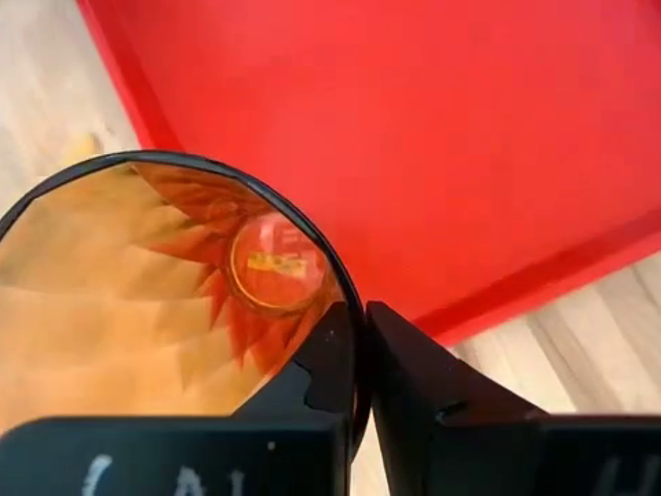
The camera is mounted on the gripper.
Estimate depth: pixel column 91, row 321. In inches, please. 4.8 inches
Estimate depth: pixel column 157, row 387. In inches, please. 4.8 inches
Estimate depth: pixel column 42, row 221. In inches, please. 4.4 inches
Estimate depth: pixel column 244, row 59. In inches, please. 12.8 inches
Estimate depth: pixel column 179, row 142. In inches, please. 13.1 inches
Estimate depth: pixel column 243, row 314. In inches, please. 5.3 inches
